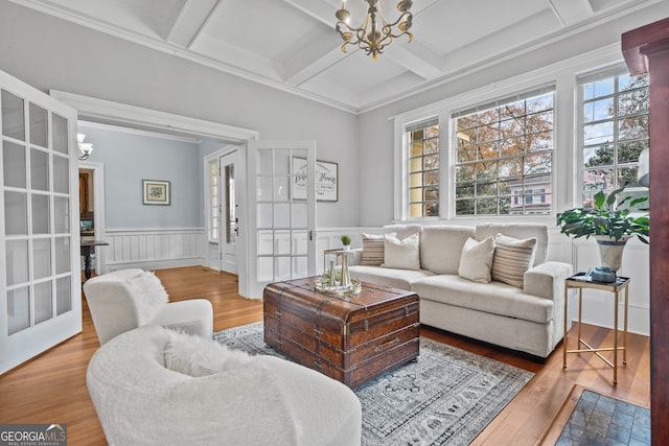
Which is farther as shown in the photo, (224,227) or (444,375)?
(224,227)

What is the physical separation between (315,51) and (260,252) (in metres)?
2.50

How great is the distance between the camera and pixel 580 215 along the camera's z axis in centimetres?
227

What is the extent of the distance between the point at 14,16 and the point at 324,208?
3690 millimetres

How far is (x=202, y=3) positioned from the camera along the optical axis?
2.78 meters

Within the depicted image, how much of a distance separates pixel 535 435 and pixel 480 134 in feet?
10.7

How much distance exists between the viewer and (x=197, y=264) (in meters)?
6.92

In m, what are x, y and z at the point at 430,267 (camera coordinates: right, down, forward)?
(1.06, 0.50, 3.54)

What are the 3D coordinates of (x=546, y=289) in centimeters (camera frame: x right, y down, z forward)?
(154, 49, 233)

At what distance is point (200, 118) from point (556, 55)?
12.5 ft

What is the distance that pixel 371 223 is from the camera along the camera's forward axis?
204 inches

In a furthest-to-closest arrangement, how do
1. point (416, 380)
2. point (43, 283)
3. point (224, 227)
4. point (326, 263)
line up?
point (224, 227)
point (326, 263)
point (43, 283)
point (416, 380)

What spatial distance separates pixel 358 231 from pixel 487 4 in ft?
10.9

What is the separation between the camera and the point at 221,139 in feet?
12.9

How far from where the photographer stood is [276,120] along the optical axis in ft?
14.2

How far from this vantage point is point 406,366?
221 cm

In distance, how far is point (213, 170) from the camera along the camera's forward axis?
6.46 metres

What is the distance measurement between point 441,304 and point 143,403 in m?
2.59

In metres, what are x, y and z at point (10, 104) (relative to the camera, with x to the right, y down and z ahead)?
(-2.36, -0.86, 2.34)

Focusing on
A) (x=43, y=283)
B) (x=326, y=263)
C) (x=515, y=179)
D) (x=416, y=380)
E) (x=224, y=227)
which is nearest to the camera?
(x=416, y=380)

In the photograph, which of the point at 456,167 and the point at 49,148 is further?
the point at 456,167

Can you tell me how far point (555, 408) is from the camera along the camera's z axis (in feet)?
5.67

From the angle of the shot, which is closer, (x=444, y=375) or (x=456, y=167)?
(x=444, y=375)
